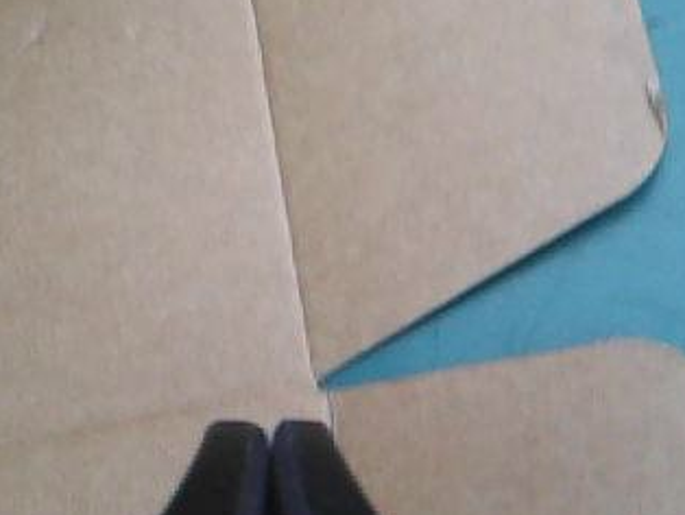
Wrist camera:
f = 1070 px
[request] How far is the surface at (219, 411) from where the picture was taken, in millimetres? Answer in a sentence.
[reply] From where the picture was taken, the surface at (219, 411) is about 269 millimetres away.
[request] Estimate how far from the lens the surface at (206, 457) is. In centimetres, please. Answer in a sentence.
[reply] Looking through the camera, the surface at (206, 457) is about 10.7 centimetres away.
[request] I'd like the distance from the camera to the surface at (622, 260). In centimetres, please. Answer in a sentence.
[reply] The distance from the camera to the surface at (622, 260) is 25.5 centimetres.
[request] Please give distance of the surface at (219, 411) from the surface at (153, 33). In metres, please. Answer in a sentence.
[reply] Measured point to point, the surface at (219, 411) and the surface at (153, 33) are 0.106 metres apart.
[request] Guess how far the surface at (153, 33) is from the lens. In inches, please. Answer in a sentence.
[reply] The distance from the camera to the surface at (153, 33) is 11.6 inches.
